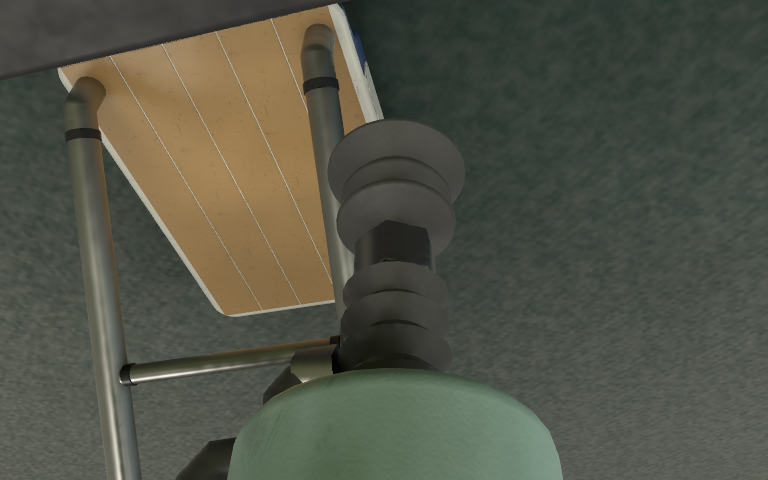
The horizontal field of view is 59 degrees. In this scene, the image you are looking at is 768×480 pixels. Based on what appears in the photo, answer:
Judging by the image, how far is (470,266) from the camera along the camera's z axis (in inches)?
67.68

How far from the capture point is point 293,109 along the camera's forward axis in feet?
4.001

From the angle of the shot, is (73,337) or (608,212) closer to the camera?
(608,212)

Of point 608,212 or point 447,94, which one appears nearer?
point 447,94

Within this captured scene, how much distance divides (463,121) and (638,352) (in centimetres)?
98.3

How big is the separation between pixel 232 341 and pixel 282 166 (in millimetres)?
820

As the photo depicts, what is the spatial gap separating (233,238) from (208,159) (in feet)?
0.706

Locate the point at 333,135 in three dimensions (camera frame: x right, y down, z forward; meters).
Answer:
(-0.077, -0.159, 1.045)

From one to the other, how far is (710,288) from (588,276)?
32.4cm

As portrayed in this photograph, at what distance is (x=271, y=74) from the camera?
116.9cm

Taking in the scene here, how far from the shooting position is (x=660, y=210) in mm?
1570

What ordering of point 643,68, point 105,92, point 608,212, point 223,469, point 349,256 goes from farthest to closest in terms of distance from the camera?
point 608,212
point 643,68
point 105,92
point 349,256
point 223,469

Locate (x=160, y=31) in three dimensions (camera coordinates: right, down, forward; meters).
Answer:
(-0.151, -0.141, 0.462)

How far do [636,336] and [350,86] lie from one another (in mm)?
1186

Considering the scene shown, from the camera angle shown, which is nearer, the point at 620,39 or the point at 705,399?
the point at 620,39

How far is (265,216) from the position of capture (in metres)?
1.410

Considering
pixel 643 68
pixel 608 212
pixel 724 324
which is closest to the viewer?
pixel 643 68

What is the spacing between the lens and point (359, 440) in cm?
6.6

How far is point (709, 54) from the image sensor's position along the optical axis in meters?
1.283

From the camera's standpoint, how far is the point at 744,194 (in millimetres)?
1531

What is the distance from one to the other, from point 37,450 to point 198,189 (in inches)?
65.24

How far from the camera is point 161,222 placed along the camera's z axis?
143.0 centimetres

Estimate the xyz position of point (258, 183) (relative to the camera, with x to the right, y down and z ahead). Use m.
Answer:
(-0.247, -0.111, 1.346)
